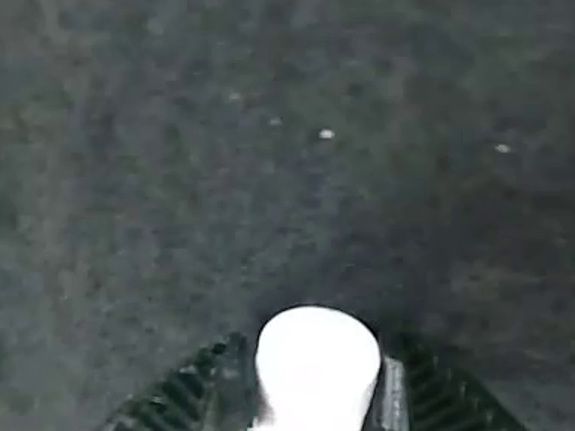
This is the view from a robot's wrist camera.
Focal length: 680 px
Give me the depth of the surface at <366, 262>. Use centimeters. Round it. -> 11
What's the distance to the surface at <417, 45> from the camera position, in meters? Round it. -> 0.09
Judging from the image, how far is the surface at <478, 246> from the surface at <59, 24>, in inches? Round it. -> 3
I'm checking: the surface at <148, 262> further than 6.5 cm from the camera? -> Yes
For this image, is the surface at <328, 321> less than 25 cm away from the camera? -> Yes
